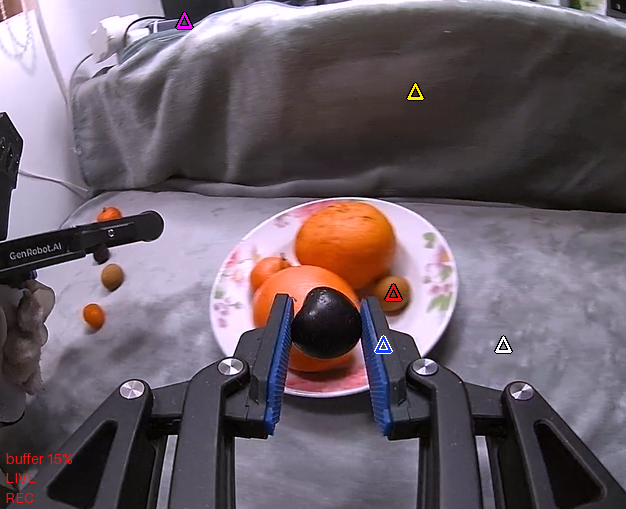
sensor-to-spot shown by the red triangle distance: 8.6 in
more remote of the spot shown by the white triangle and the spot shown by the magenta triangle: the spot shown by the magenta triangle
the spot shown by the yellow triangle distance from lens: 9.6 in
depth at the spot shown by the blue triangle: 3.6 in
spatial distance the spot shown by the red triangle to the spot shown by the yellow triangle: 6.7 in
